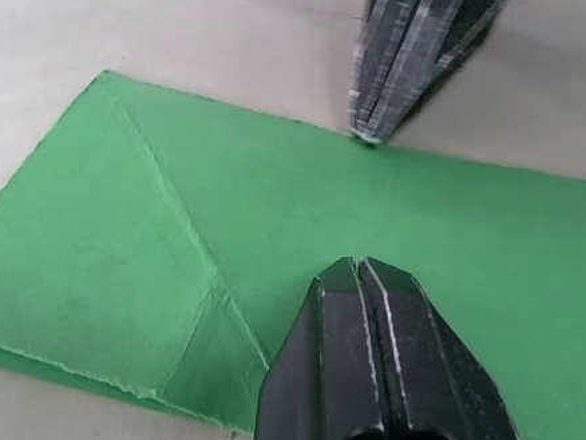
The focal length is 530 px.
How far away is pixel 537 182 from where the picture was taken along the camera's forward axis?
0.12 meters

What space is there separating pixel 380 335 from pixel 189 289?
4.2 centimetres

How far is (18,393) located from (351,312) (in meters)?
0.06

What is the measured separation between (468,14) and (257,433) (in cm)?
9.1

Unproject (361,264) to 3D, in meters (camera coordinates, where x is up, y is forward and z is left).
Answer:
(-0.007, 0.081, -0.011)

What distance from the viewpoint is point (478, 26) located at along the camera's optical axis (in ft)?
0.35

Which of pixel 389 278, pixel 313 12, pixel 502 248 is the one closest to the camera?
pixel 389 278

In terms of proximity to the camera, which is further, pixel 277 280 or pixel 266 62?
pixel 266 62

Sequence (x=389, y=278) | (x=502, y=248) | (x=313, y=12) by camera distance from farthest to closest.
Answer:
(x=313, y=12) → (x=502, y=248) → (x=389, y=278)

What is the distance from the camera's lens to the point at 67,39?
14.5cm

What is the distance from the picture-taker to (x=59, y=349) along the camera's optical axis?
8.8 cm

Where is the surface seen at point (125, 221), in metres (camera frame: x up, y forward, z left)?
(0.000, 0.103, 0.032)

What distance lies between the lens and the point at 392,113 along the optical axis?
0.11 meters

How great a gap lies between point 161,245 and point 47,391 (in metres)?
0.03

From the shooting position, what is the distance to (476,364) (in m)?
0.07

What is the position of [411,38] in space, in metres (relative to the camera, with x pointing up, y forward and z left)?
(0.039, 0.112, -0.025)

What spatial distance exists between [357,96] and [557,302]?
6.1 centimetres

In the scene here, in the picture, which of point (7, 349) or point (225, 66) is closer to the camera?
point (7, 349)

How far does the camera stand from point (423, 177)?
118mm

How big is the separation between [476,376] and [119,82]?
106 mm

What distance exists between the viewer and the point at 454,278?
10.2 centimetres

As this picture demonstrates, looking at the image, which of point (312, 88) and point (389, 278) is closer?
point (389, 278)

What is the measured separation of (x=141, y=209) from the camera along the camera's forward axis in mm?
105
